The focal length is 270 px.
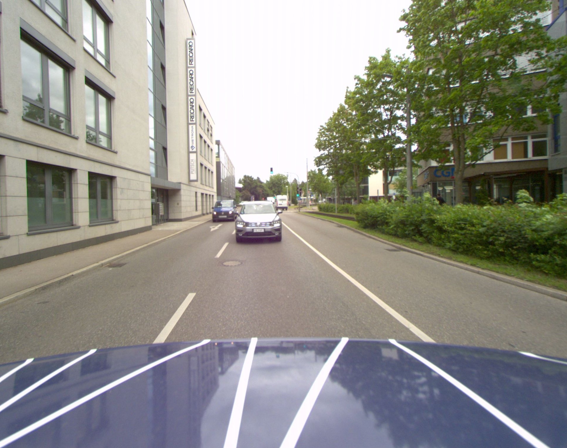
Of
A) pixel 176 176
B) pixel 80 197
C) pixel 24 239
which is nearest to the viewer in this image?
pixel 24 239

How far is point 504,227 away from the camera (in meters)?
6.42

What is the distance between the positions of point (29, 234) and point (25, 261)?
0.84 m

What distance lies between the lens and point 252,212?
42.0ft

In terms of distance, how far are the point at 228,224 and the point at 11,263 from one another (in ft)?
48.6

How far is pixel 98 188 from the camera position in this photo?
10.1 m

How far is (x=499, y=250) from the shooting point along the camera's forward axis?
6.40 meters

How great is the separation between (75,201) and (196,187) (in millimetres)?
19304

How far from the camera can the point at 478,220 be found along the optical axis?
301 inches

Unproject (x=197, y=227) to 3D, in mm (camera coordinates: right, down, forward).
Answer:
(-6100, 261, 18249)

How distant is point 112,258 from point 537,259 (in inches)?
420

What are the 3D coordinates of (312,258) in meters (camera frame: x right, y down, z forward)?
(0.81, 1.01, 8.31)

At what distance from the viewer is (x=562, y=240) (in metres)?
5.34

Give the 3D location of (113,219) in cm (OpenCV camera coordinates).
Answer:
(-763, -20, 1117)

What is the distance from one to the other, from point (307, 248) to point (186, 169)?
1716 centimetres

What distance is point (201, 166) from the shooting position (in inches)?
1174

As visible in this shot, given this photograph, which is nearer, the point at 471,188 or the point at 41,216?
the point at 41,216

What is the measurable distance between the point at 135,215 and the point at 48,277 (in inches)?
297

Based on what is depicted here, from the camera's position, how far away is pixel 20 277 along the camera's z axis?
5.80 meters

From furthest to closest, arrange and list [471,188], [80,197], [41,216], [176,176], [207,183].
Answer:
[207,183] > [471,188] > [176,176] > [80,197] > [41,216]

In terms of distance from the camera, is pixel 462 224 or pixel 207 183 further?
pixel 207 183

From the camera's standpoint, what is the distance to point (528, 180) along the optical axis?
22.8m
